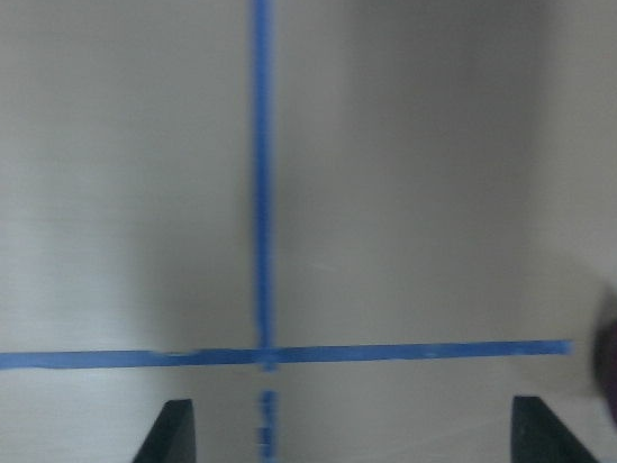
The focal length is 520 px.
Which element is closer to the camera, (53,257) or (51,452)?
(53,257)

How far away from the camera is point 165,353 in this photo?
0.306 m

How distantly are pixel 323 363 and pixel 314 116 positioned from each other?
0.150 m

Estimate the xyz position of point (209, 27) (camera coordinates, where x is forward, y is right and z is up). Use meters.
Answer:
(0.273, -0.052, 0.108)

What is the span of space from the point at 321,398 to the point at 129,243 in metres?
0.150

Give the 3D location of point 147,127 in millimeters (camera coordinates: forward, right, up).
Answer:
(279, -86, 56)

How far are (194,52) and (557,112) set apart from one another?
21.6 centimetres

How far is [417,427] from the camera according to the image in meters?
0.343

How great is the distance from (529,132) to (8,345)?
1.070ft

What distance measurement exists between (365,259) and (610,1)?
211 millimetres

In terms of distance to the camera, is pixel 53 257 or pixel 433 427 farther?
pixel 433 427

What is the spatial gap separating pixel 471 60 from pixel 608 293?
0.594 ft

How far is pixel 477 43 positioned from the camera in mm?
298

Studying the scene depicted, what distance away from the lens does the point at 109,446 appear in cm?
31.2

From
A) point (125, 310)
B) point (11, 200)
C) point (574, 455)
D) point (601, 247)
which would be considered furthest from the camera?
point (601, 247)

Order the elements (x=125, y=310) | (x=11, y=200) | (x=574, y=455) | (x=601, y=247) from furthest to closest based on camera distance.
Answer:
(x=601, y=247) → (x=125, y=310) → (x=11, y=200) → (x=574, y=455)

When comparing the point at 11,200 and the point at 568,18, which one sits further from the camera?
the point at 568,18

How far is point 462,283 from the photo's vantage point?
32.7 cm

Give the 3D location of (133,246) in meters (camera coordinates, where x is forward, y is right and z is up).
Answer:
(0.291, -0.098, -0.008)

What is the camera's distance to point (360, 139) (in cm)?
29.9

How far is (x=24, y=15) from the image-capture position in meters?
0.258

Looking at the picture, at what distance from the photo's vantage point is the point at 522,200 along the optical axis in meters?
0.322

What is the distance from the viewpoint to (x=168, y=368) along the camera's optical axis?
0.308 meters
